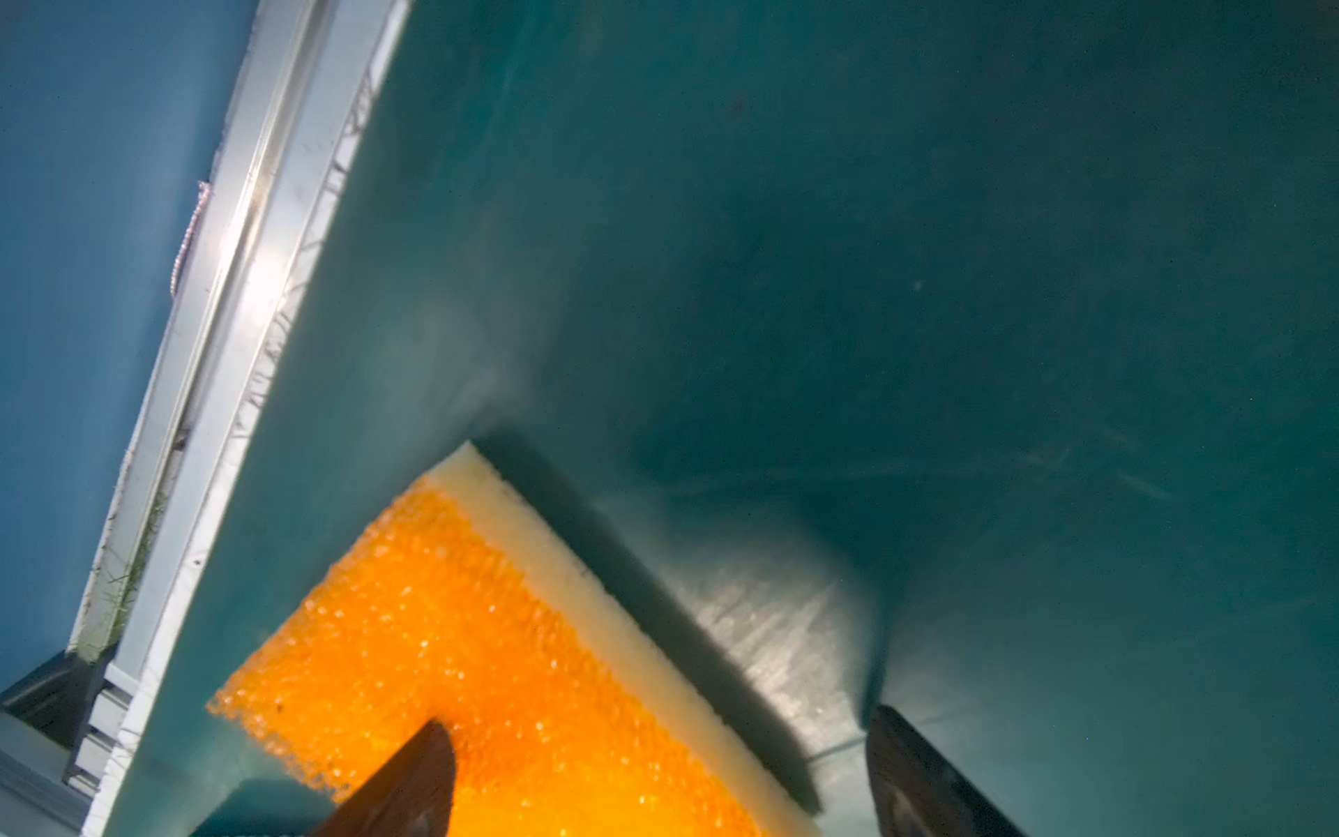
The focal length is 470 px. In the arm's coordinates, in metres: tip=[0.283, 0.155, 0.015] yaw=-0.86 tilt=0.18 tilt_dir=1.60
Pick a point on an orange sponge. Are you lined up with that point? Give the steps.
Orange sponge: at (462, 626)
Where the gripper would land: (657, 731)
Error right in the picture ≈ -0.034 m
Error up in the picture ≈ 0.027 m
Picture right, in the arm's axes = (cos(yaw), sin(yaw)) = (cos(-0.86), sin(-0.86)) = (0.652, -0.758)
Picture up, in the arm's axes = (-sin(yaw), cos(yaw)) = (0.758, 0.652)
Move = error right × picture right + error up × picture up = -0.034 × (0.652, -0.758) + 0.027 × (0.758, 0.652) = (-0.002, 0.043) m
New position = tip + move = (0.283, 0.155) + (-0.002, 0.043) = (0.281, 0.198) m
Distance to move = √((-0.002)² + 0.043²) = 0.043 m
Lined up (within 0.02 m)? 0.043 ≥ 0.02, so no
